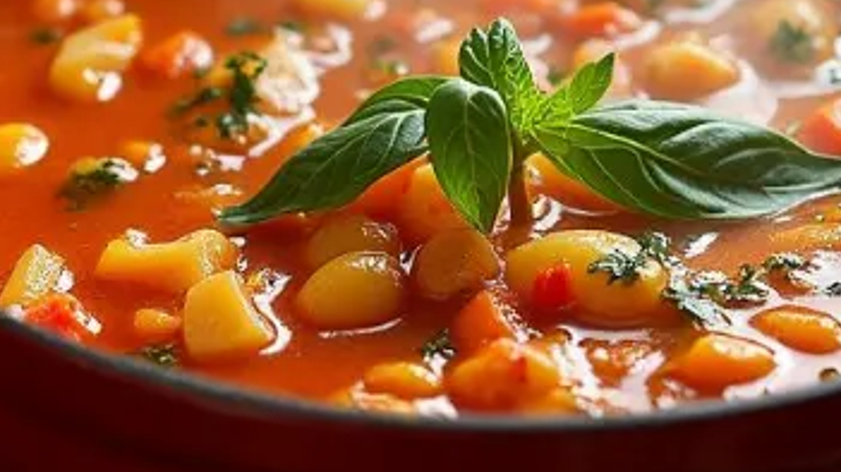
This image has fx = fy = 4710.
Prompt: So how far away from us is the green herb sprig @ column 564, row 130 in this picture?
Response: 30.6 inches.

Prompt: How far is pixel column 609, row 264 from where the picture was taken?
Response: 30.3 inches.

Prompt: Report the depth value at the enameled pot rim.
Response: 26.4 inches.

Prompt: distance camera the chopped carrot @ column 720, row 362
Response: 29.8 inches.

Prompt: If I'm looking through this camera, how far away is pixel column 425, row 293?
Response: 30.7 inches.

